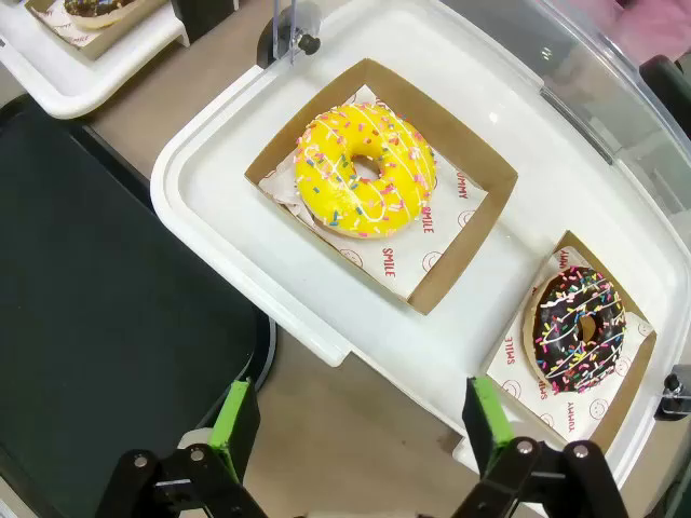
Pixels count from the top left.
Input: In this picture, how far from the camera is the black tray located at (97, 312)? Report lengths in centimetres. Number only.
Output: 24.1
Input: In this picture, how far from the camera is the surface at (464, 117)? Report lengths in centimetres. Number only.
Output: 25.6
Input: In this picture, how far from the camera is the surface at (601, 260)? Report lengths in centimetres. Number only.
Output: 24.5
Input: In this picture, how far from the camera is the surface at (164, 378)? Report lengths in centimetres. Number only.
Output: 23.2
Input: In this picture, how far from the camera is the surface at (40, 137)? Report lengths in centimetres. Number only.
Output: 26.9
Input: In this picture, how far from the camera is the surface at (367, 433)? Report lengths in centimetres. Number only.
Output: 22.7
